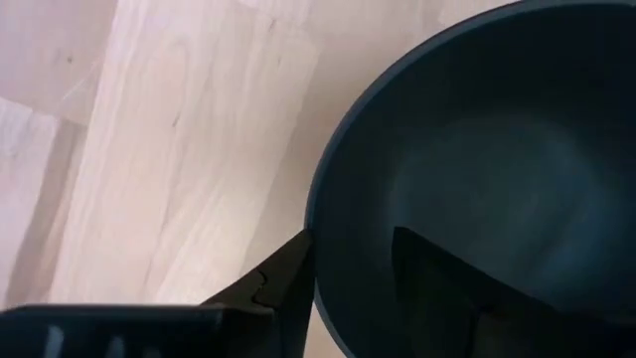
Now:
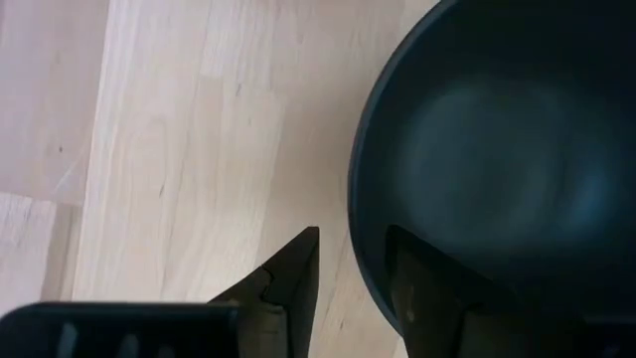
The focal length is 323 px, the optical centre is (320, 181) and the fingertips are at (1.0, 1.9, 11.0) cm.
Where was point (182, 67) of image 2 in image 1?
out of view
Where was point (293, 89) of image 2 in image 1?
[331, 34]
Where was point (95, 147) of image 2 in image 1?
[109, 62]
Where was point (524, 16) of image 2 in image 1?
out of view
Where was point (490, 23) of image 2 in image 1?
out of view
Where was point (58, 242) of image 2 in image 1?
[57, 160]
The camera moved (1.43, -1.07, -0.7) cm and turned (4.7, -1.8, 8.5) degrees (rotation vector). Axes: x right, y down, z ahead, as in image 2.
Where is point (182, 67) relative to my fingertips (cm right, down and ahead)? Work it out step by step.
In image 1: out of view, so can't triangulate
Depth ≈ 16.1 cm
Right of the camera ≈ -7.0 cm
Down from the camera ≈ -5.8 cm
From the fingertips = (right, down, depth) - fingertips = (-7.0, -5.8, 16.1) - (1.0, 1.9, 11.0) = (-8.0, -7.7, 5.1) cm
Would the fingertips close on that exact spot? no
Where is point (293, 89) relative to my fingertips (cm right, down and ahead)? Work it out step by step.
In image 1: (331, 34)
Lens distortion: small
Corrected for the turn = (331, 34) rotated by (-4.7, 1.8, -8.5) degrees = (321, 64)
Shift in x = 321 - 293 = 28 px
Pixels from centre = 321 - 320 = 1 px
Depth = (focal length * move right - pixels from centre * move ahead) / shift = (323 * 1.43 - 1 * (-0.7)) / 28 = (461.89 - (-0.7)) / 28 = 462.59 / 28 = 16.5 cm
Right of the camera = (x - centre x) * depth / focal length = (293 - 320) * 16.5 / 323 = -1.4 cm
Down from the camera = (y - centre y) * depth / focal length = (89 - 181) * 16.5 / 323 = -4.7 cm
From the fingertips = (right, down, depth) - fingertips = (-1.4, -4.7, 16.5) - (1.0, 1.9, 11.0) = (-2.4, -6.6, 5.5) cm
Would the fingertips close on that exact spot? no
